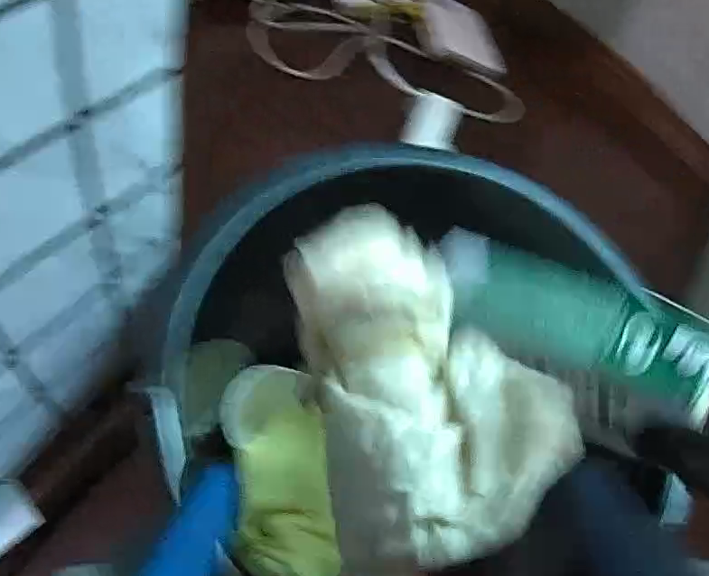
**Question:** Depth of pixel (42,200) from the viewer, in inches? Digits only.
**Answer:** 5.0

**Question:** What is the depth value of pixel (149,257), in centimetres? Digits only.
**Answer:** 19.5

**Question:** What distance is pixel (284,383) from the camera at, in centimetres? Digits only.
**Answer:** 34.6

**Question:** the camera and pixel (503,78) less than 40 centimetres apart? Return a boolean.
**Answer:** False

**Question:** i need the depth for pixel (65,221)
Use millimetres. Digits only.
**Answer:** 142

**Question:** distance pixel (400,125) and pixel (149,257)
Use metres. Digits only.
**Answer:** 0.470

